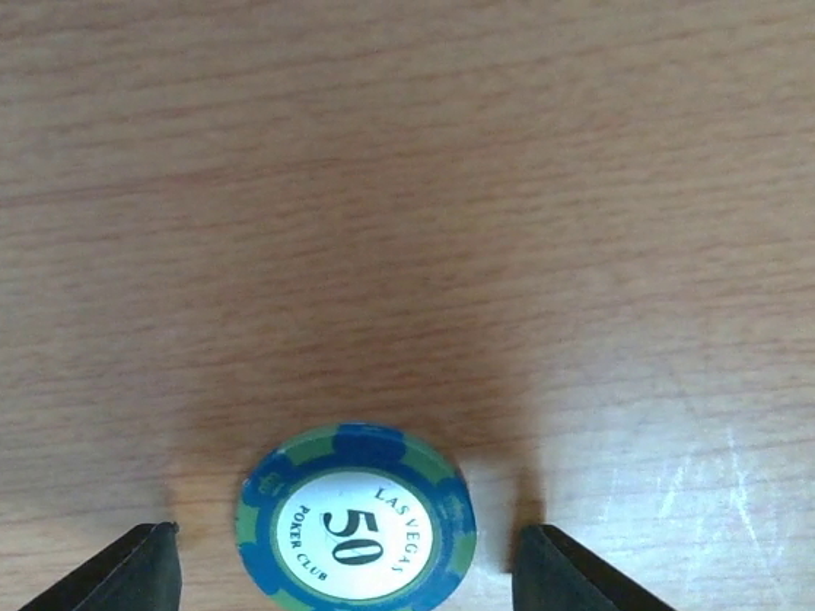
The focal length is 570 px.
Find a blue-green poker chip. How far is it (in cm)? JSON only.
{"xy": [356, 516], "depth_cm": 9.3}
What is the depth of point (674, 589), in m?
0.098
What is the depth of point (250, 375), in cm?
8.8
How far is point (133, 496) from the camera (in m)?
0.097
